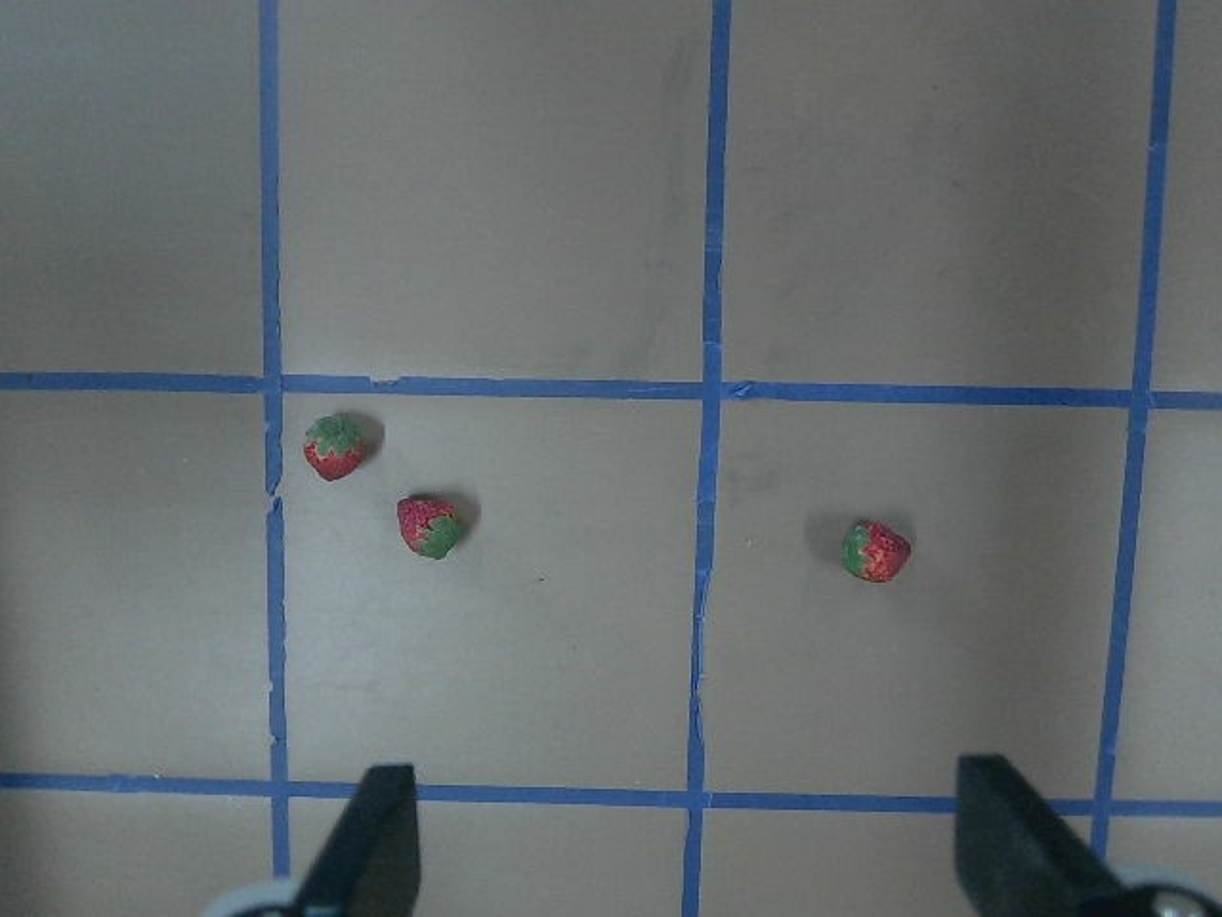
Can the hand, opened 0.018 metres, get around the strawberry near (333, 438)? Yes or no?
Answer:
no
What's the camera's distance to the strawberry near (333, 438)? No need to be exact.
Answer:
0.47 metres
